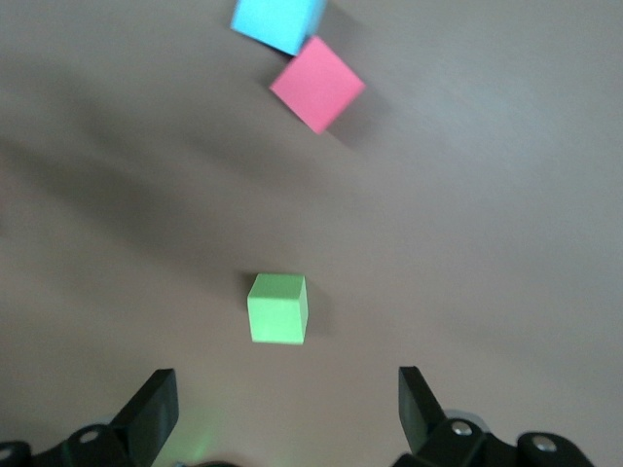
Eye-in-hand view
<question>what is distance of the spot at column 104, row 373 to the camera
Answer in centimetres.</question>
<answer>57 centimetres</answer>
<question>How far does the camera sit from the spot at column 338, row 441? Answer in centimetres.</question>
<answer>57 centimetres</answer>
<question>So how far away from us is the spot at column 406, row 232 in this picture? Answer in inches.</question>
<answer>17 inches</answer>
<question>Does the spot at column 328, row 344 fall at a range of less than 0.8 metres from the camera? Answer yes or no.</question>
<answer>Yes</answer>
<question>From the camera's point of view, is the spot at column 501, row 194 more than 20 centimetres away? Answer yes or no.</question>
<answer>Yes</answer>
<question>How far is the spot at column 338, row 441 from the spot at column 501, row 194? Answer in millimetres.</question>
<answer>426 millimetres</answer>
